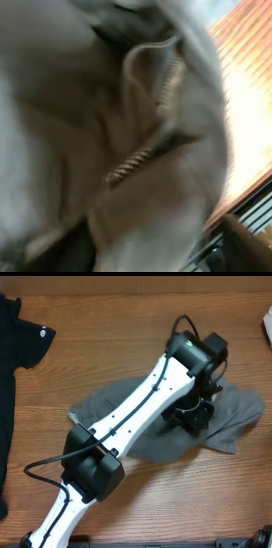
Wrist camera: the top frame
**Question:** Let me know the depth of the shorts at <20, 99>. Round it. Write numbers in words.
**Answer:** Twenty-one centimetres

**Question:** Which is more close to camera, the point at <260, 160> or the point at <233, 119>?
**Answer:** The point at <233, 119>

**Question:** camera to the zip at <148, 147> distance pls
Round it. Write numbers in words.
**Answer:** Twenty-three centimetres

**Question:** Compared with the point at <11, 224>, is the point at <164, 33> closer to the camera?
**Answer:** Yes

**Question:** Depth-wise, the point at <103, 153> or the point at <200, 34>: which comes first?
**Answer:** The point at <200, 34>

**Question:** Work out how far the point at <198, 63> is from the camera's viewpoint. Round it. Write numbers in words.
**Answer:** Twenty-one centimetres

